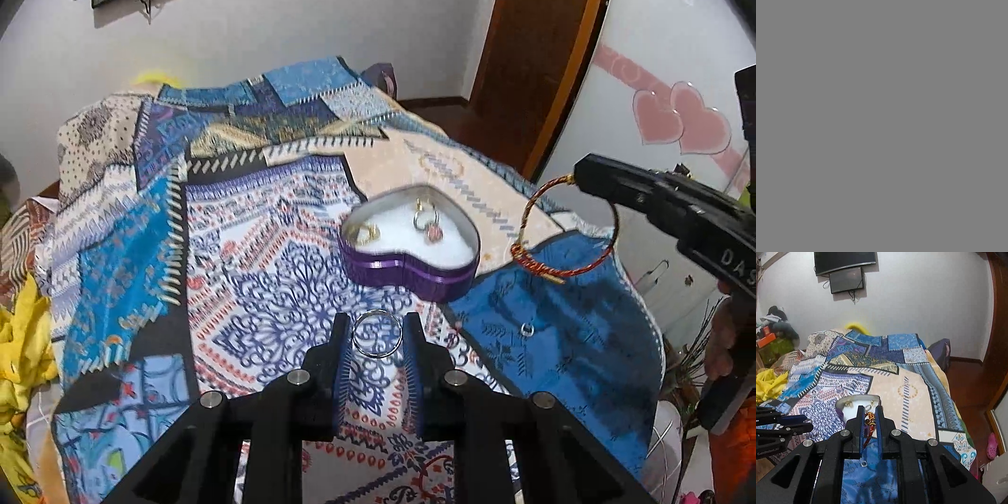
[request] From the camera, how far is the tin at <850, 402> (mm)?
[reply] 264 millimetres
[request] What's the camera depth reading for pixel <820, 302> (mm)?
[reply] 1155 millimetres
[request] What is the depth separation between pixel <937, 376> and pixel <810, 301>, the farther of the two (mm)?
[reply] 658 millimetres
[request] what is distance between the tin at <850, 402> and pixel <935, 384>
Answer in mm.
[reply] 283 millimetres
